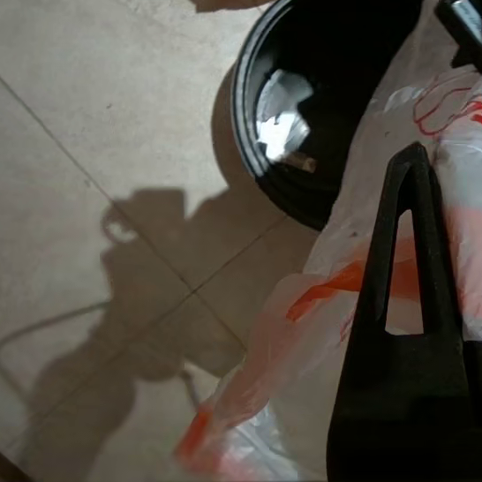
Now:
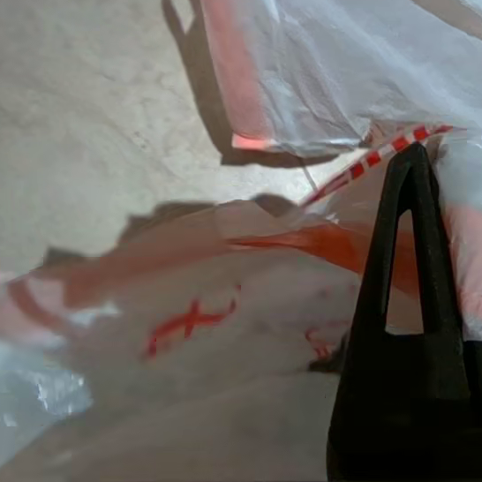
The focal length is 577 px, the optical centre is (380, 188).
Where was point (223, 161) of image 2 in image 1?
[198, 10]
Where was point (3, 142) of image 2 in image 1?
[35, 20]
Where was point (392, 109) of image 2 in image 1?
out of view
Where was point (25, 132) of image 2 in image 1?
[48, 10]
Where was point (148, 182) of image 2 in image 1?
[146, 34]
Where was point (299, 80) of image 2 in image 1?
out of view
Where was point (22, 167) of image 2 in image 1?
[53, 36]
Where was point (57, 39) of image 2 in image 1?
out of view
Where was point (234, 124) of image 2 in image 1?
out of view
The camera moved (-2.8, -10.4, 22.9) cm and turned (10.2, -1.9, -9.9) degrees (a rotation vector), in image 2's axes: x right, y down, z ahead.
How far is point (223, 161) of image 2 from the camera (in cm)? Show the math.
In image 1: (198, 10)
Lens distortion: small
Corrected for the turn = (198, 10) rotated by (-10.2, 1.9, 9.9) degrees = (249, 93)
Parallax in y = 93 − 161 = -68 px
Pixels from centre = 93 − 188 = -95 px
Depth = (focal length × move down − pixels from centre × move ahead) / parallax = (577 × (-10.4) − (-95) × 22.9) / (-68) = (-6000.8 − (-2175.5)) / (-68) = -3825.3 / (-68) = 56.3 cm
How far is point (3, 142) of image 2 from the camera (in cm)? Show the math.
In image 1: (35, 20)
Lens distortion: small
Corrected for the turn = (35, 20) rotated by (-10.2, 1.9, 9.9) degrees = (97, 77)
Parallax in x = 97 − 3 = 94 px
Pixels from centre = 97 − 380 = -283 px
Depth = (focal length × move right − pixels from centre × move ahead) / parallax = (577 × (-2.8) − (-283) × 22.9) / 94 = (-1615.6 − (-6480.7)) / 94 = 4865.1 / 94 = 51.8 cm
